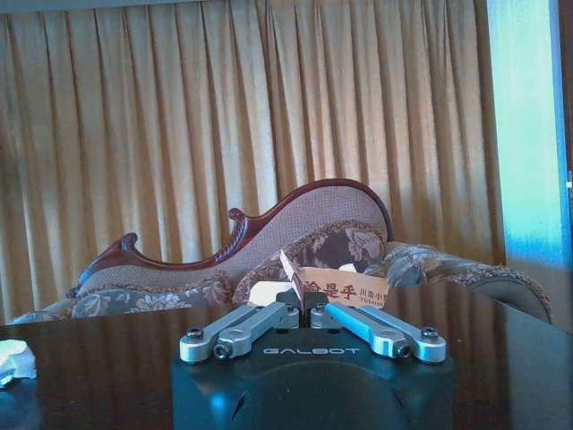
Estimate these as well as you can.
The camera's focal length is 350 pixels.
Can you see whether pixel <123, 127> or pixel <496, 357> is farther from the camera?
Answer: pixel <123, 127>
Taking depth into account, what's the distance between pixel <559, 227> and pixel <457, 166>, in meters? Number only.
Answer: 0.92
Could you tell me how far apart pixel <496, 357> and pixel <123, 127> really are, in meters? Number only.
Answer: 2.44
Any idea how far pixel <345, 108> is from pixel <452, 277>, in meters? Number only.
Answer: 1.64
